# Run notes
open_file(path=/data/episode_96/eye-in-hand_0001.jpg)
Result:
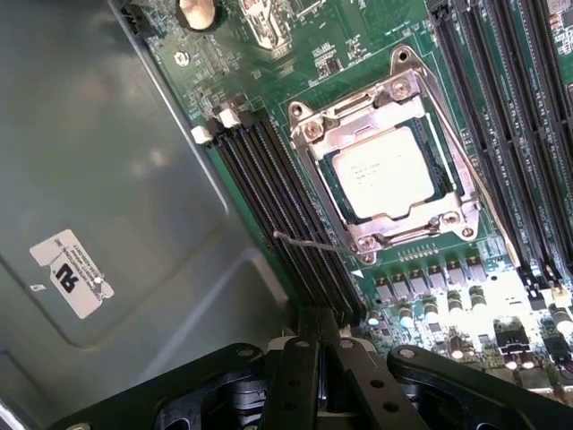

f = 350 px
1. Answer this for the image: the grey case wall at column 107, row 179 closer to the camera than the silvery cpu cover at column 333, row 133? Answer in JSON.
{"answer": true}
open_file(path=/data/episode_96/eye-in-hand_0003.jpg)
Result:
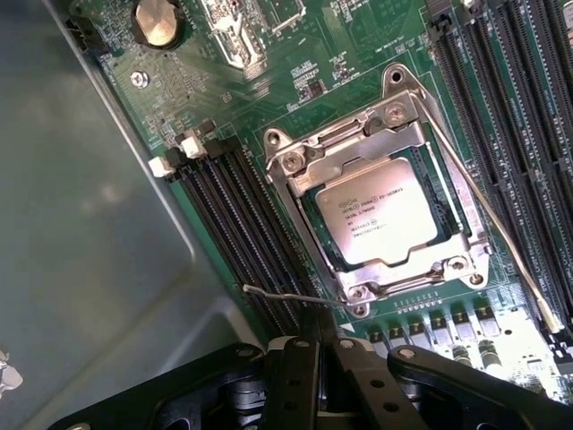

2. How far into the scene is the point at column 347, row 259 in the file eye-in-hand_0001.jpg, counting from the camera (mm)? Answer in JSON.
{"answer_mm": 214}
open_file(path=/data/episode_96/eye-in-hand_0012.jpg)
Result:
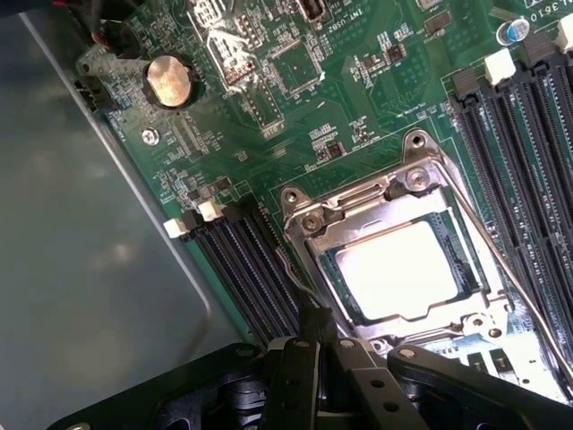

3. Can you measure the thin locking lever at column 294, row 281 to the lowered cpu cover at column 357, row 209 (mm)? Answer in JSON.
{"answer_mm": 50}
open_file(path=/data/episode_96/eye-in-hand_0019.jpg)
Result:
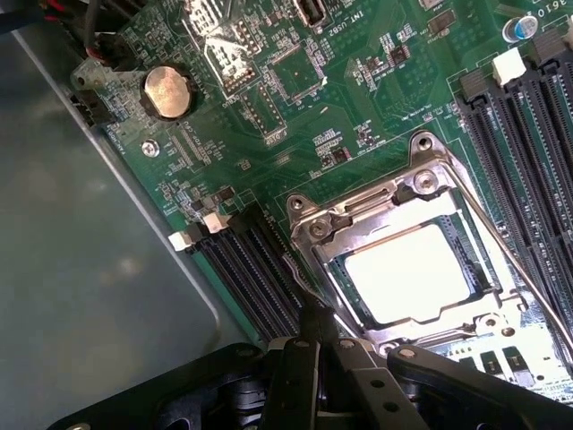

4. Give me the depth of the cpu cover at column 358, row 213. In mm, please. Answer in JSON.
{"answer_mm": 142}
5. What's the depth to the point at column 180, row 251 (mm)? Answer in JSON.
{"answer_mm": 172}
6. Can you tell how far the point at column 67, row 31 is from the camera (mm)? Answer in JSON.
{"answer_mm": 153}
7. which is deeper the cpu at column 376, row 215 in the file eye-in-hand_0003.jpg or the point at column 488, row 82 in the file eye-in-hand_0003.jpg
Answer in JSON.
{"answer": "cpu at column 376, row 215 in the file eye-in-hand_0003.jpg"}
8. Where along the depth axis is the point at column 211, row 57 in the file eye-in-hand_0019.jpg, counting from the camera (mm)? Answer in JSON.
{"answer_mm": 136}
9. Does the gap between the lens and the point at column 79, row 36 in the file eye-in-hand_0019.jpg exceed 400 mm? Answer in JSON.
{"answer": false}
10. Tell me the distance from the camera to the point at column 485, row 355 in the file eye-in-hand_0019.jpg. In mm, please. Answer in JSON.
{"answer_mm": 162}
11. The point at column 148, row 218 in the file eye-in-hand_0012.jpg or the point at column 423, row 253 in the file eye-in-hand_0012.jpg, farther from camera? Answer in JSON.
{"answer": "point at column 148, row 218 in the file eye-in-hand_0012.jpg"}
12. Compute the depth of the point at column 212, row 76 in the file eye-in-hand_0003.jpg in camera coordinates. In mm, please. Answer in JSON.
{"answer_mm": 154}
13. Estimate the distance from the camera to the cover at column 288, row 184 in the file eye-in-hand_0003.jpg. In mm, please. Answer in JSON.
{"answer_mm": 158}
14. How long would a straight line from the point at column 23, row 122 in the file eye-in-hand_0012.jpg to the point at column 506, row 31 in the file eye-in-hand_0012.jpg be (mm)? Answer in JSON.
{"answer_mm": 172}
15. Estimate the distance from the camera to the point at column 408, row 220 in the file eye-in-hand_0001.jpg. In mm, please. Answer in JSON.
{"answer_mm": 184}
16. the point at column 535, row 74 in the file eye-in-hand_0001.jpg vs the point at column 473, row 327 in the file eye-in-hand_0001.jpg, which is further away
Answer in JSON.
{"answer": "point at column 473, row 327 in the file eye-in-hand_0001.jpg"}
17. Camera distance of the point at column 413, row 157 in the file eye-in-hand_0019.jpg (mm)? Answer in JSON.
{"answer_mm": 134}
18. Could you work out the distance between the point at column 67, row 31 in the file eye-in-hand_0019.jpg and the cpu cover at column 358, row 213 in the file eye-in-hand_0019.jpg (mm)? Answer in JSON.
{"answer_mm": 149}
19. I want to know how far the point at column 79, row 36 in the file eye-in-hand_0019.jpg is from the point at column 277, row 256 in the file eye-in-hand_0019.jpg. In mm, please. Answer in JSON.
{"answer_mm": 133}
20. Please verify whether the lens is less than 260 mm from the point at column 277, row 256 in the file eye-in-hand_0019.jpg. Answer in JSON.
{"answer": true}
